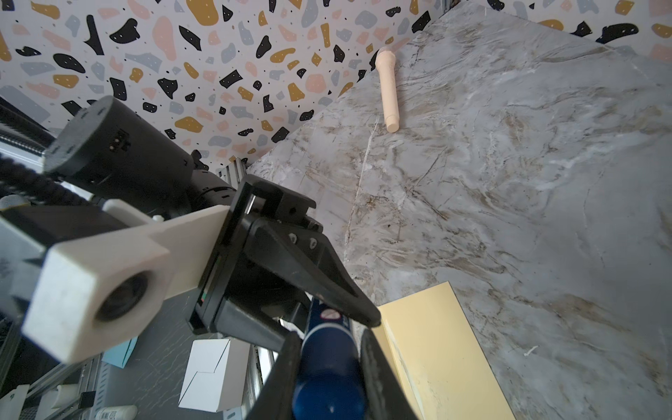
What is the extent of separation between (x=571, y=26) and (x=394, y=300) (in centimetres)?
58.1

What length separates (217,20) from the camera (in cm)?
51.1

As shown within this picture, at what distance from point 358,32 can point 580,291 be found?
0.668 m

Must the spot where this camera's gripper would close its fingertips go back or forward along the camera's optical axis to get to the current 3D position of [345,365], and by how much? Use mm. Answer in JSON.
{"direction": "back", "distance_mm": 21}

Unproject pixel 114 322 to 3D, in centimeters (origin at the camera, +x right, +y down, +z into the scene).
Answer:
(-8.3, 4.1, 9.0)

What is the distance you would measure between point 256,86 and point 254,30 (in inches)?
4.56

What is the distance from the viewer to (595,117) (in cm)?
35.2

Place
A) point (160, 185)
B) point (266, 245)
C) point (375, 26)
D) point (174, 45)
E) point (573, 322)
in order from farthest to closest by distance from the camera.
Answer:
point (375, 26), point (174, 45), point (573, 322), point (160, 185), point (266, 245)

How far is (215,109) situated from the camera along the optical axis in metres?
0.621

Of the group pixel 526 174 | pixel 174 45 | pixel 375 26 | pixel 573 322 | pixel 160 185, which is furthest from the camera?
pixel 375 26

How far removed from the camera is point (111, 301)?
8.6 centimetres

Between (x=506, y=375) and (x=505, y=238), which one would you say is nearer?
(x=506, y=375)

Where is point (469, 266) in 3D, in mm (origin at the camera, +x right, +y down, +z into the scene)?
(199, 79, 338)

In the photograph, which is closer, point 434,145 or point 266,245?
point 266,245

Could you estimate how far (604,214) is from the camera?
11.80 inches

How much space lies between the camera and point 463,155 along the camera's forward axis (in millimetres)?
416

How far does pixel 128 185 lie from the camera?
0.153 meters

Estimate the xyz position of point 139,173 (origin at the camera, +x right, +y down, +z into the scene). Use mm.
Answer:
(-125, -21, 154)

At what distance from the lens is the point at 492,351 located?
0.947 feet

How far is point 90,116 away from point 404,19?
2.427 ft

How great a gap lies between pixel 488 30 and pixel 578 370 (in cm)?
59.2

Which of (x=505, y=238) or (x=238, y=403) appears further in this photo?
(x=238, y=403)

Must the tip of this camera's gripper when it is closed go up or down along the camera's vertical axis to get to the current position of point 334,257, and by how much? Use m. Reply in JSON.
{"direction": "up", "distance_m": 0.019}

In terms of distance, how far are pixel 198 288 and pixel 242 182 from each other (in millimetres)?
69

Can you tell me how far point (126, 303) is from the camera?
0.303 feet

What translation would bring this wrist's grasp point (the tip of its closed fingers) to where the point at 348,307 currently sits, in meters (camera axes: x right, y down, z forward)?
(0.010, -0.004, 0.024)

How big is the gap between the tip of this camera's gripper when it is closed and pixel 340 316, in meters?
0.017
